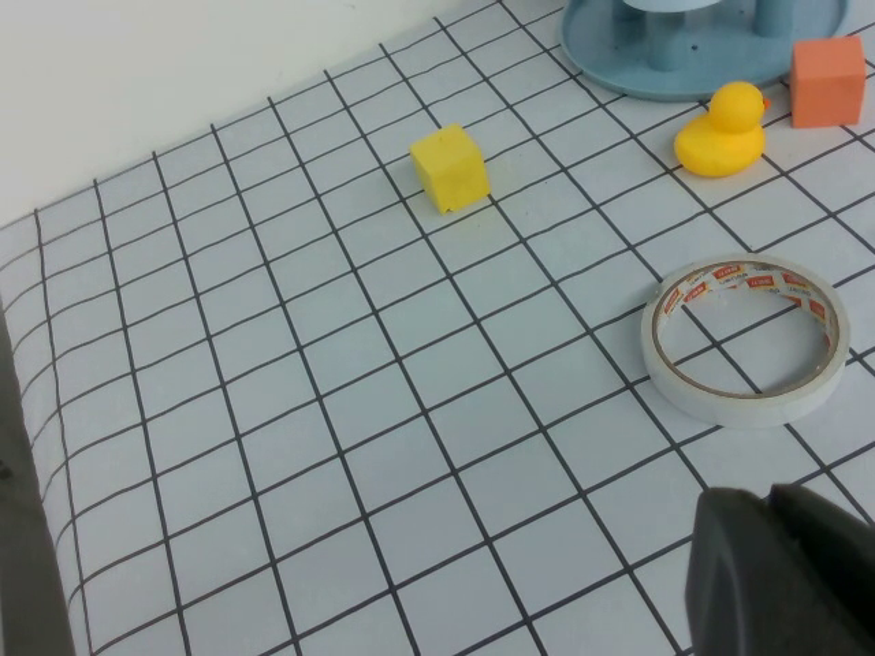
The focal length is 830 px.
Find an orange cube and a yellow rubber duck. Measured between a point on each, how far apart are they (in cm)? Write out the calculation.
Orange cube: pixel (827, 78), depth ≈ 46.3 cm
Yellow rubber duck: pixel (721, 142), depth ≈ 46.5 cm
Difference across the image ≈ 6.7 cm
Depth difference = 46.5 - 46.3 = 0.2 cm
Straight-line distance = √(difference across the image² + depth difference²) = √(6.7² + 0.2²) = 6.7 cm
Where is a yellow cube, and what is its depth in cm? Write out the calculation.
Location: (447, 160)
Edges: (433, 133), (468, 203)
Apparent size = √((468 - 433)² + (203 - 133)²) = 78 px
True size ≈ 4.7 cm
Distance = focal length · true size / apparent size = 830 · 4.7 / 78 = 50.0 cm
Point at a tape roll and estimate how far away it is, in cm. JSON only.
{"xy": [760, 274], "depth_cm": 42.0}
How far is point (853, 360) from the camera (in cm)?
38.9
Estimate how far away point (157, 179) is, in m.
0.605
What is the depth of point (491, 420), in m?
0.414
